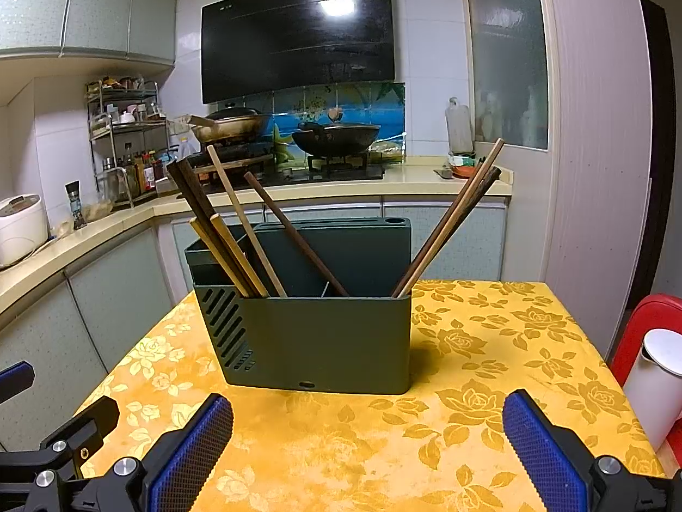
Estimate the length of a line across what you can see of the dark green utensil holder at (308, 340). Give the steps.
Physical size: about 17.4 cm
Opposite edges: (298, 221), (298, 389)
Apparent size = 389 - 221 = 168 px
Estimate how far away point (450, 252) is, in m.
1.02
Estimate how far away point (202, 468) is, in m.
0.08
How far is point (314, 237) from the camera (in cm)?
30.7
